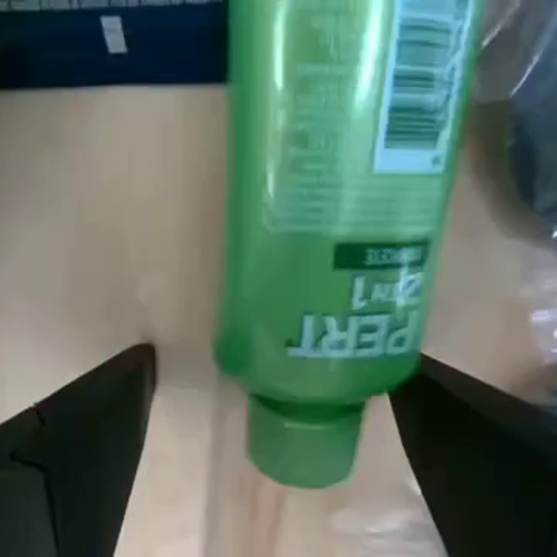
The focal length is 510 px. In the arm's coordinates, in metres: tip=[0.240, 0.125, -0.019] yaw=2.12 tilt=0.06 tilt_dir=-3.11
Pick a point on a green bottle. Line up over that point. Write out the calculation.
Green bottle: at (351, 68)
Spot straight below the gripper: (272, 367)
Error right in the picture ≈ 0.005 m
Error up in the picture ≈ 0.057 m
Picture right, in the arm's axes = (cos(yaw), sin(yaw)) = (cos(2.12), sin(2.12)) = (-0.522, 0.853)
Picture up, in the arm's axes = (-sin(yaw), cos(yaw)) = (-0.853, -0.522)
Move = error right × picture right + error up × picture up = 0.005 × (-0.522, 0.853) + 0.057 × (-0.853, -0.522) = (-0.051, -0.025) m
Goal = tip + move = (0.240, 0.125) + (-0.051, -0.025) = (0.189, 0.100) m
Length of the move = √((-0.051)² + (-0.025)²) = 0.057 m
Already lined up (within 0.02 m)? 0.057 ≥ 0.02, so no
